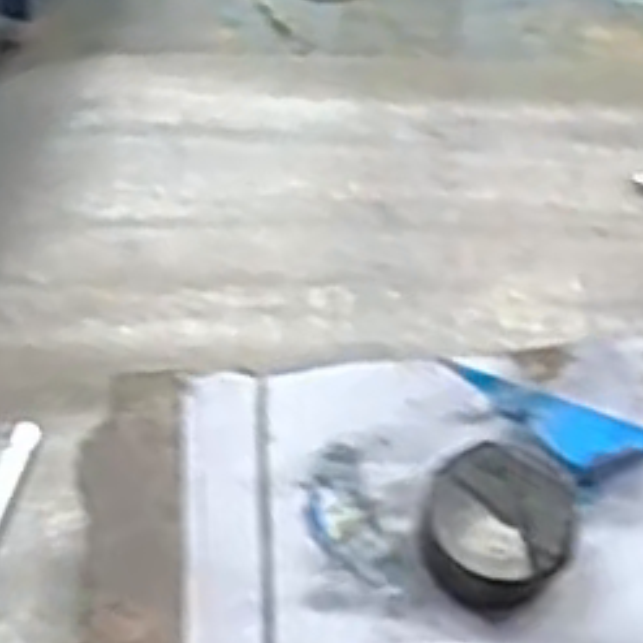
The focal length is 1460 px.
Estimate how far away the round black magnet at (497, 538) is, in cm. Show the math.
Edges: (497, 438), (497, 615)
Real span ≈ 4.6 cm
Span in pixels = 615 − 438 = 177 px
Depth = focal length × real span ÷ span in pixels = 1460 × 4.6 ÷ 177 = 37.9 cm
